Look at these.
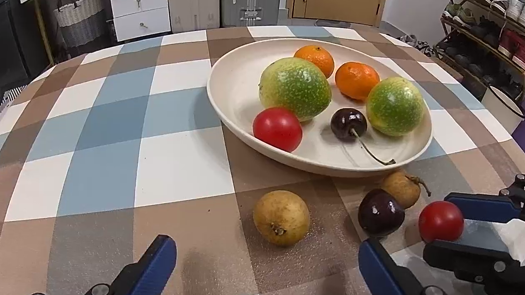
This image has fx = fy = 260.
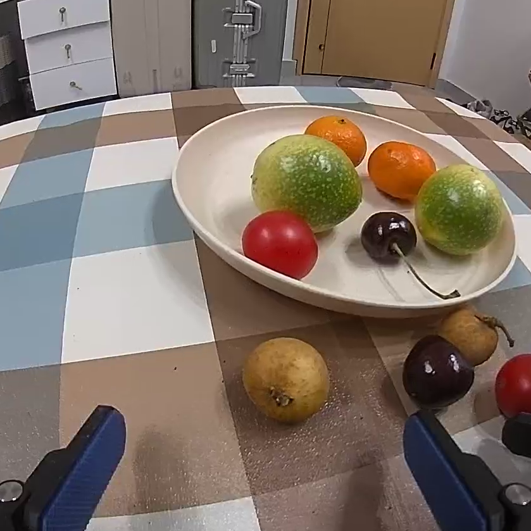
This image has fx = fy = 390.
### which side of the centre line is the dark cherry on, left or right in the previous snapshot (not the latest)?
right

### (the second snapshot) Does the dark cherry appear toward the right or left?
right

